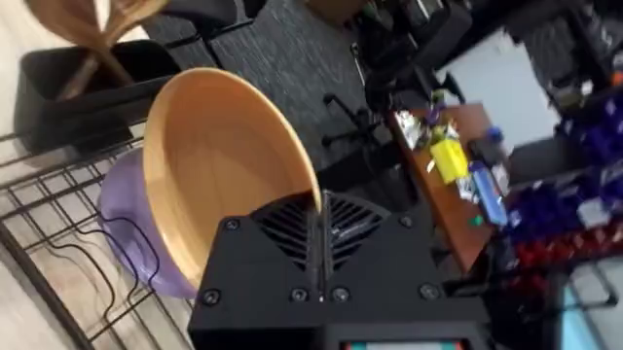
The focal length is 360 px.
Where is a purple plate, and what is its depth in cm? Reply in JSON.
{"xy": [131, 238], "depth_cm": 40.5}
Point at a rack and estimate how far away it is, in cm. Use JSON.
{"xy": [39, 247], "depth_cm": 36.4}
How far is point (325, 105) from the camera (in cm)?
269.8
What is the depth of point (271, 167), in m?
0.22
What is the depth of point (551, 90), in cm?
288.2
